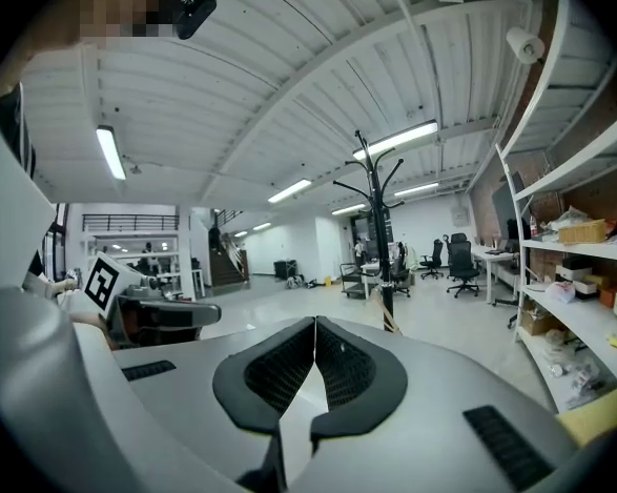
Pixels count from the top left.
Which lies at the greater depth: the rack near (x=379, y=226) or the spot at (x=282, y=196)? spot at (x=282, y=196)
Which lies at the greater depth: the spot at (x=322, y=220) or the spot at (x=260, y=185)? spot at (x=322, y=220)
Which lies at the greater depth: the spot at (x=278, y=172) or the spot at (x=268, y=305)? spot at (x=268, y=305)
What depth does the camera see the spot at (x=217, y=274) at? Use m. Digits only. 5.43
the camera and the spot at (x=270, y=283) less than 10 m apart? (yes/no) Yes
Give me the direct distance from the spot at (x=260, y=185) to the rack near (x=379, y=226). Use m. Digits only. 3.45
